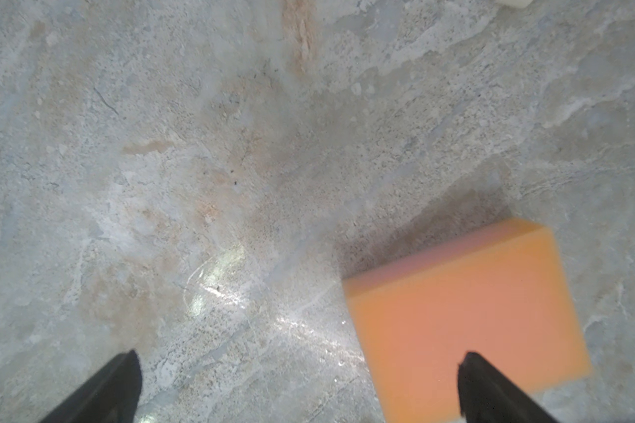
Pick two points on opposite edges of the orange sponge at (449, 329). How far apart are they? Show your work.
Actual size: about 9.9 cm
Opposite edges: (365, 358), (568, 290)
Size in pixels = sqrt((568 - 365)^2 + (358 - 290)^2) = 214 px
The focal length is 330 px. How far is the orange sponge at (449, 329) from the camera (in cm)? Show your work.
Depth = focal length * actual size / size in pixels = 330 * 9.9 / 214 = 15.3 cm
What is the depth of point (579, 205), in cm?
17.9
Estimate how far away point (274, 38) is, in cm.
18.1
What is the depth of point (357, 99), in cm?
18.1
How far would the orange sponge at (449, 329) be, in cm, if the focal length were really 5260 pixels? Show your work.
Depth = focal length * actual size / size in pixels = 5260 * 9.9 / 214 = 243.3 cm
